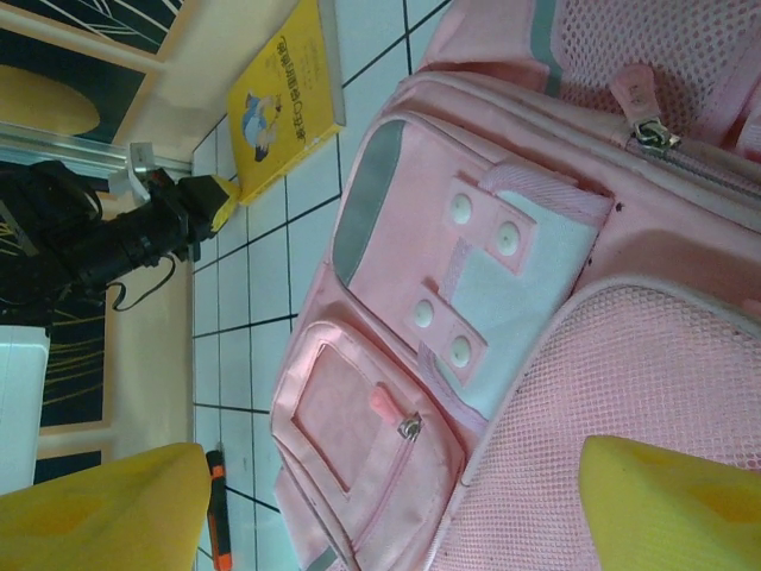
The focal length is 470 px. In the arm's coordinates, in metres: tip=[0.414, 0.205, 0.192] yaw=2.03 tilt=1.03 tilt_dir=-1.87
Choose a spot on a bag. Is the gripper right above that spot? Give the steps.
Bag: pixel (488, 183)
Where the gripper would land: (608, 424)
Error right in the image ≈ -0.049 m
Error up in the image ≈ 0.100 m
Image right, in the arm's axes = (cos(yaw), sin(yaw)) = (cos(2.03), sin(2.03)) = (-0.443, 0.896)
Image up, in the arm's axes = (-sin(yaw), cos(yaw)) = (-0.896, -0.443)
Move = error right × image right + error up × image up = -0.049 × (-0.443, 0.896) + 0.100 × (-0.896, -0.443) = (-0.068, -0.088) m
Goal = tip + move = (0.414, 0.205) + (-0.068, -0.088) = (0.346, 0.117) m
Distance to move = √((-0.068)² + (-0.088)²) = 0.111 m
Lined up (within 0.02 m)? 0.111 ≥ 0.02, so no
